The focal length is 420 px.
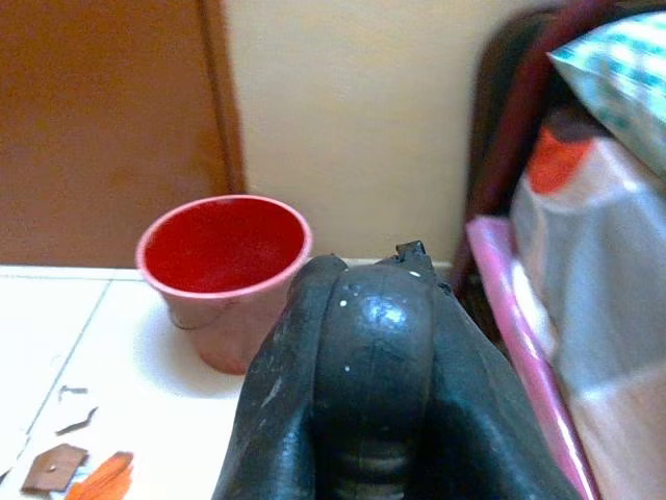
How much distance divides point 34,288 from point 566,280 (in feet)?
3.65

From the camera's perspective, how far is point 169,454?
760mm

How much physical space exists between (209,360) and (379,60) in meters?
0.64

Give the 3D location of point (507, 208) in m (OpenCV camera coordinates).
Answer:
(0.293, -0.060, 0.717)

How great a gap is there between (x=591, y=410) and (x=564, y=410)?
0.04 meters

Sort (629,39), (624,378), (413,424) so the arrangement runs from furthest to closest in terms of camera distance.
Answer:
(629,39) > (624,378) > (413,424)

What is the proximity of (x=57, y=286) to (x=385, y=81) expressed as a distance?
2.897 feet

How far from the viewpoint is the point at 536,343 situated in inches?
21.45

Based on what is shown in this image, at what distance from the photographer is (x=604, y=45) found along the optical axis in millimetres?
492

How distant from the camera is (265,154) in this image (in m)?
0.83

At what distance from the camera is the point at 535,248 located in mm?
587

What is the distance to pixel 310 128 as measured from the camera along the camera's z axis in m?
0.79

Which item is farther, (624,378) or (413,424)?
(624,378)

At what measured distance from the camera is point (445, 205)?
892 mm

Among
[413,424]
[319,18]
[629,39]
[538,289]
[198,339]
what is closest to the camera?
[413,424]

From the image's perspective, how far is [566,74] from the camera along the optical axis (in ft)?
1.74

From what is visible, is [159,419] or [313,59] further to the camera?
[159,419]

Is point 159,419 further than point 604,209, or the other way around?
point 159,419

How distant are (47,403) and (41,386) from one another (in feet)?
0.13

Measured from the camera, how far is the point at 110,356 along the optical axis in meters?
0.88

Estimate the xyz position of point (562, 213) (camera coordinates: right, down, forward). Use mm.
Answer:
(287, -40, 533)

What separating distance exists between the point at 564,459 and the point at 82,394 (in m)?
0.82

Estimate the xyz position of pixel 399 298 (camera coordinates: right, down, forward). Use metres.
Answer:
(0.010, 0.008, 0.063)
